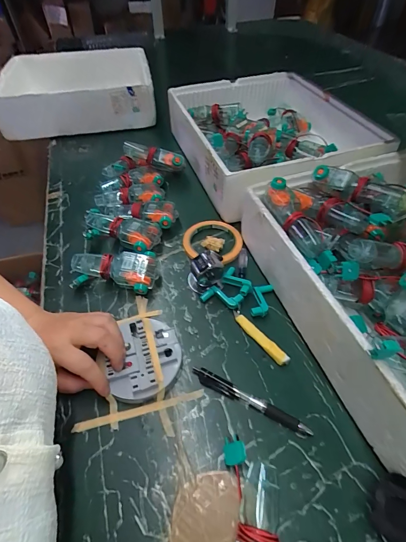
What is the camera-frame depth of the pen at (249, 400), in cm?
34.9
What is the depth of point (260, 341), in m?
0.397
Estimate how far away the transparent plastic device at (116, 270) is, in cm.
45.7
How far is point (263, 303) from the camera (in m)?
0.428
